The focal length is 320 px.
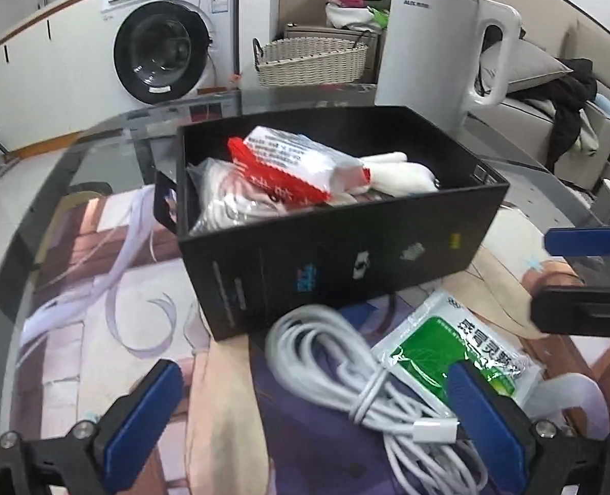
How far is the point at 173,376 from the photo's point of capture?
9.9cm

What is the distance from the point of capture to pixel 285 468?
0.114 metres

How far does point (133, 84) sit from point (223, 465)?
1486 mm

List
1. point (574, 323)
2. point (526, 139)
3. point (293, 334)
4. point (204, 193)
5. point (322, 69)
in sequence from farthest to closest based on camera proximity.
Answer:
point (526, 139) > point (322, 69) > point (293, 334) > point (204, 193) > point (574, 323)

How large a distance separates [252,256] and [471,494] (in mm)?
148

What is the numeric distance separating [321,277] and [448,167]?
130 millimetres

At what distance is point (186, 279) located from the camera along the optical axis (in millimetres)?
191

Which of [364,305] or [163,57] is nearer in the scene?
[364,305]

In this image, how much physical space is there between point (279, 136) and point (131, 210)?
170 mm

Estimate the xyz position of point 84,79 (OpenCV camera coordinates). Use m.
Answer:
(-1.130, -0.889, 1.144)

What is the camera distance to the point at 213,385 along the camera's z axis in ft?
0.468

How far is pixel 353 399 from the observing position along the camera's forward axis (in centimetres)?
13.1

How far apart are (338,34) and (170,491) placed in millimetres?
1610

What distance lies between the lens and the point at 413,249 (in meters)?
0.163

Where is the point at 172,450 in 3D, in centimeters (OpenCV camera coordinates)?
(-6.4, 9.4, 11.5)

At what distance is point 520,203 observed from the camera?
282mm

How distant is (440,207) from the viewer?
14.6 cm

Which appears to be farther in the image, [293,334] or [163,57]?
[163,57]

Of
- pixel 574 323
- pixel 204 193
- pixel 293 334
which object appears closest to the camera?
pixel 574 323

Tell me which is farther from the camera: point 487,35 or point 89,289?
point 487,35

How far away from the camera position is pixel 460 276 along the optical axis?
0.657 ft

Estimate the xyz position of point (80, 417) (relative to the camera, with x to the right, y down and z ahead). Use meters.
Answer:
(-0.123, 0.088, 0.119)

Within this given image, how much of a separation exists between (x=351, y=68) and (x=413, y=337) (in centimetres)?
116.3
